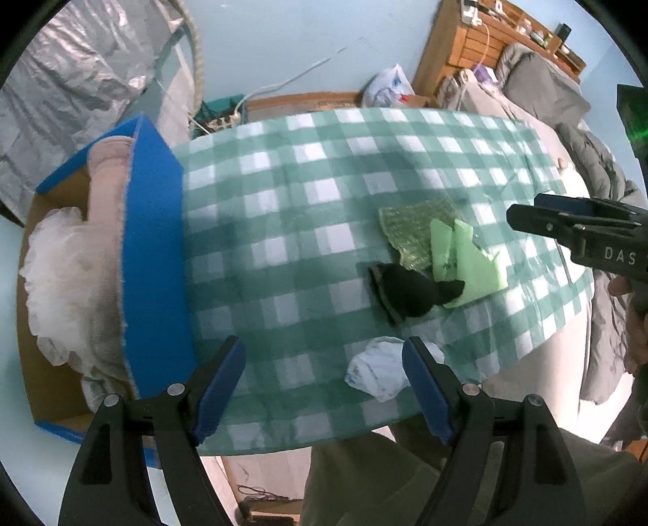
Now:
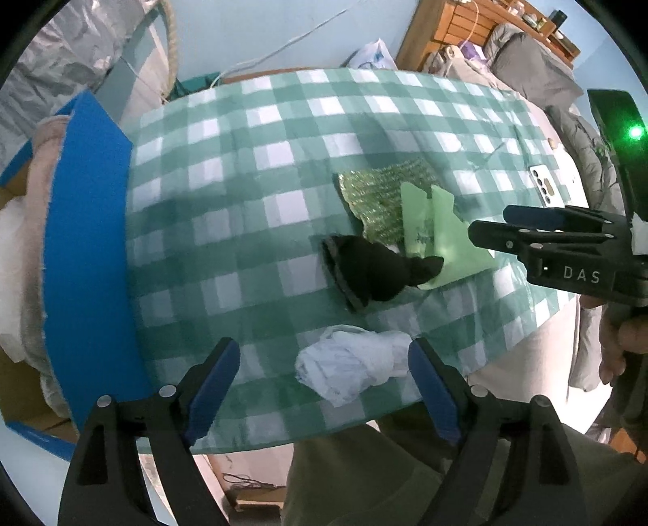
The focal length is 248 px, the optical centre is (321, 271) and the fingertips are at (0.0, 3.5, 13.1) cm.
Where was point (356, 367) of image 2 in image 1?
[398, 369]
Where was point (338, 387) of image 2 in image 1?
[385, 385]
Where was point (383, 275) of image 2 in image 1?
[416, 296]
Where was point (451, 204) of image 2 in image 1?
[471, 235]
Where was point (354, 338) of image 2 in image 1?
[395, 347]
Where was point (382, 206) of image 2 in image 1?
[415, 238]
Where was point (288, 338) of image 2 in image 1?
[337, 349]
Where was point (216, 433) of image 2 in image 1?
[266, 433]
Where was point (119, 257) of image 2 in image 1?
[179, 274]
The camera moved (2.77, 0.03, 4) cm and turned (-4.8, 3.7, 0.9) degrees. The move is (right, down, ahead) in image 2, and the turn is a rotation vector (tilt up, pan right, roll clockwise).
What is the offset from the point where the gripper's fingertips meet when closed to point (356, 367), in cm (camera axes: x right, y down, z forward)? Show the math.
Match in image 1: (398, 369)
Lens distortion: too large to triangulate
Depth by eye: about 14.6 cm
Right of the camera: about 2.1 cm
Down from the camera: about 6.0 cm
Offset = (right, down, depth) - fingertips = (2.1, 6.0, 14.6) - (0.0, 3.5, 13.1) = (2.1, 2.5, 1.5) cm
Is that point where the fingertips would close? no
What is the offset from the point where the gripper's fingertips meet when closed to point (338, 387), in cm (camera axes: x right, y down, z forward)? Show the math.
Match in image 1: (385, 385)
Lens distortion: too large to triangulate
Depth by eye: about 14.0 cm
Right of the camera: about 1.0 cm
Down from the camera: about 7.1 cm
Offset = (right, down, depth) - fingertips = (1.0, 7.1, 14.0) - (0.0, 3.5, 13.1) = (1.0, 3.6, 0.9) cm
Is that point where the fingertips would close? no
